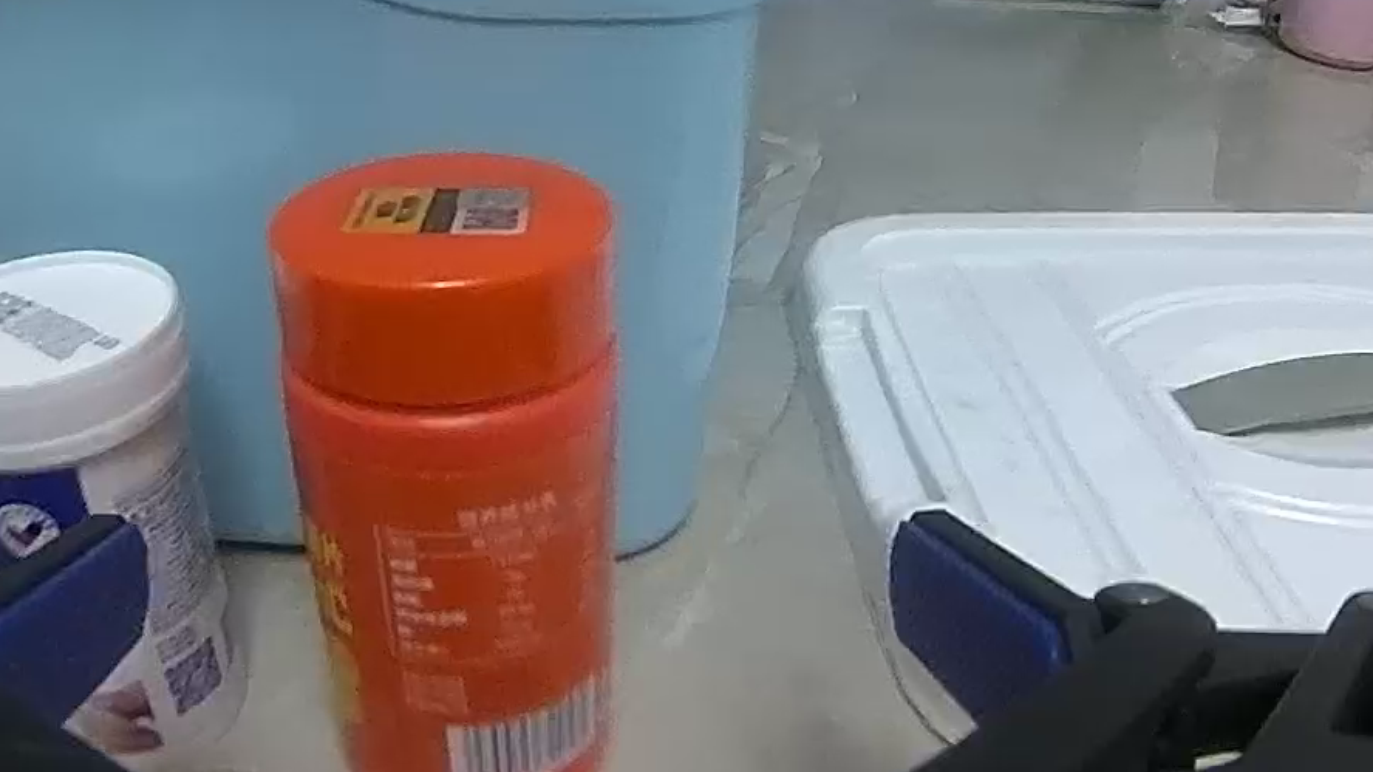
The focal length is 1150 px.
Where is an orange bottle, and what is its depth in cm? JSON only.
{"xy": [455, 498], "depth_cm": 15.5}
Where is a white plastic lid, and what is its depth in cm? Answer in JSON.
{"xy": [1282, 421], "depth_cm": 26.0}
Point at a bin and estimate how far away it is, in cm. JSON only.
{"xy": [169, 112], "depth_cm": 19.6}
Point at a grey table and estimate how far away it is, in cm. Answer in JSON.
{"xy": [1004, 96], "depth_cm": 56.0}
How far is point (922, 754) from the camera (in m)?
0.19
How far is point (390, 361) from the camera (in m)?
0.15
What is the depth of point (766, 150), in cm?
48.5
